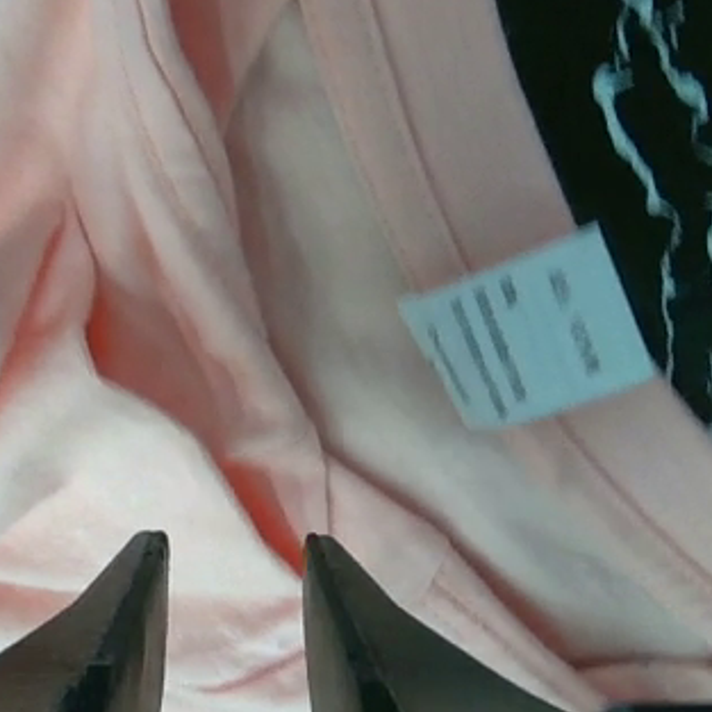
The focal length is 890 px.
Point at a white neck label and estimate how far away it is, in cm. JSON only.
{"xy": [508, 324], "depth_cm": 13.9}
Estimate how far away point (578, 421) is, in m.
0.15
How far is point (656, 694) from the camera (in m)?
0.17
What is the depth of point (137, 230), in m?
0.15
